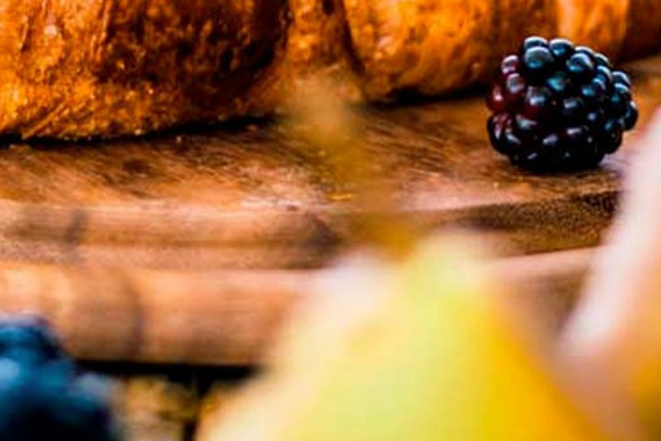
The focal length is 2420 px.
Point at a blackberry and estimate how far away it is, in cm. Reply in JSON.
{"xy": [559, 106], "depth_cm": 36.2}
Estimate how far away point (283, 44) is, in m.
0.390
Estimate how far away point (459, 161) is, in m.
0.372
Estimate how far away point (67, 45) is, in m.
0.375
